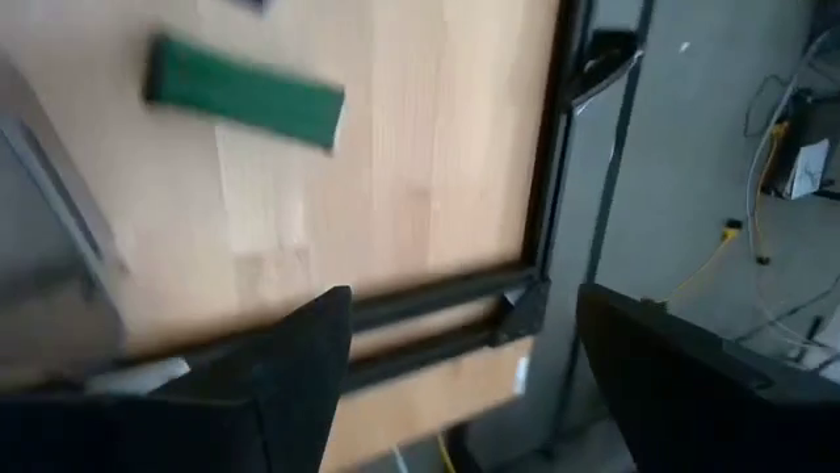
Suppose the picture is shown in a mirror. Does the green tin located at column 243, row 91 then appear on the right?
Yes.
If the green tin located at column 243, row 91 were dragged vertically to the bottom of the photo, would the bottom-right quarter contain it?
No.
